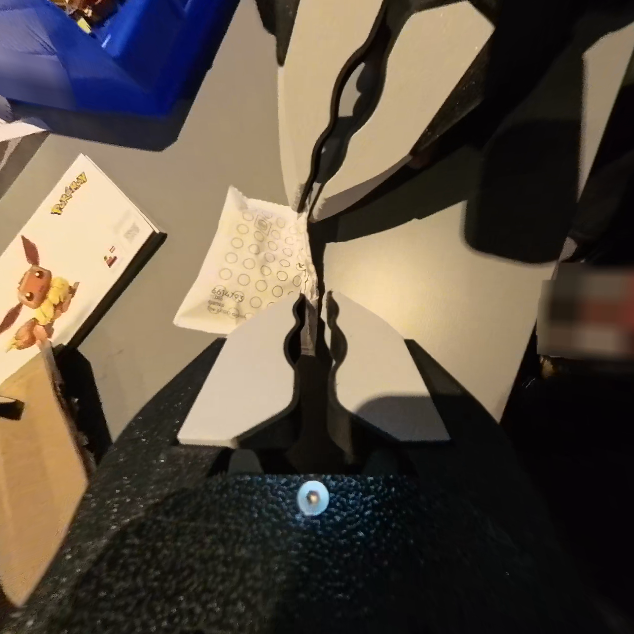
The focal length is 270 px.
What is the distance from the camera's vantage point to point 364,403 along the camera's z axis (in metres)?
0.072

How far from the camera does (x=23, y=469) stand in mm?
186

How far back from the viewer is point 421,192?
0.148 metres

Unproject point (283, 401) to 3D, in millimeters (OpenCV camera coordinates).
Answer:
(-9, 23, 72)

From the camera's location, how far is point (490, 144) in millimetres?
142

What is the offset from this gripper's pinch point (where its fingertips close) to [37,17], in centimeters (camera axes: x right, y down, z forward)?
(-16.0, -16.2, 1.0)

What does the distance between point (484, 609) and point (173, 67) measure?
0.315 meters

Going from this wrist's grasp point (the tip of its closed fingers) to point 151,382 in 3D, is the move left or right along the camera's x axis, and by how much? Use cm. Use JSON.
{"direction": "left", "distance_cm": 10.8}

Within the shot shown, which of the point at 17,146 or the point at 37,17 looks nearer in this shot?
the point at 37,17

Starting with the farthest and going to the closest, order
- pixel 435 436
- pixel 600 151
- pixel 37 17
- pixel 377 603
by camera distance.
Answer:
pixel 37 17
pixel 600 151
pixel 435 436
pixel 377 603

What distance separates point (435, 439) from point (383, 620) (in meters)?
0.035

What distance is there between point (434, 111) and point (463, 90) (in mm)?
10

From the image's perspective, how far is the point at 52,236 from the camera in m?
0.221

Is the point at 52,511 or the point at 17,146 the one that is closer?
the point at 52,511

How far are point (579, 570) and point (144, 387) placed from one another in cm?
23.1

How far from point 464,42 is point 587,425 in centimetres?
15.1

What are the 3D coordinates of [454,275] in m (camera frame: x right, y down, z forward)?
(0.070, -0.021, 0.135)

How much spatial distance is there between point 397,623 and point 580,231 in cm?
16.4

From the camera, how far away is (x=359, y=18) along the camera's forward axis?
0.091 metres

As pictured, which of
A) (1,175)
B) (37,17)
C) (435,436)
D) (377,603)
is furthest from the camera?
(1,175)

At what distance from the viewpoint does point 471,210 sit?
138mm

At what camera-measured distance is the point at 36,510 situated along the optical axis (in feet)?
0.594

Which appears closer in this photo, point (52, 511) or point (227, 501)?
point (227, 501)

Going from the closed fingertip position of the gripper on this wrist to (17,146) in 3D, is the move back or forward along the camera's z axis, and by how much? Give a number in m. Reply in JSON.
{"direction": "forward", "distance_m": 0.132}

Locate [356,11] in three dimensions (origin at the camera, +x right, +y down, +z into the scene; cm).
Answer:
(1.3, -10.3, 9.0)

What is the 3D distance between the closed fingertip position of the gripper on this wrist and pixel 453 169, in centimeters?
10.2

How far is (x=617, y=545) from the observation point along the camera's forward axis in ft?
0.317
